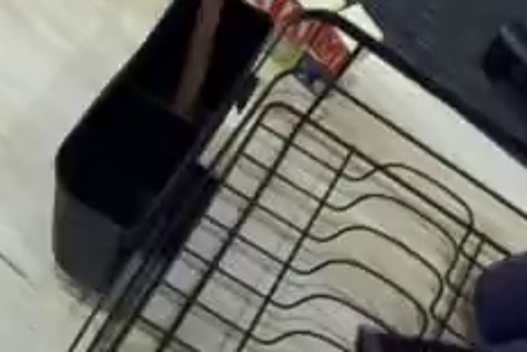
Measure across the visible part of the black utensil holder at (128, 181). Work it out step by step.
Real span ≈ 17.5 cm
Edge pixels: (63, 269), (256, 11)
Span in pixels = √((256 - 63)² + (269 - 11)²) = 322 px
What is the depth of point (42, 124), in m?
0.538
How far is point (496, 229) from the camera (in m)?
0.595
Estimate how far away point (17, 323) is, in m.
0.491
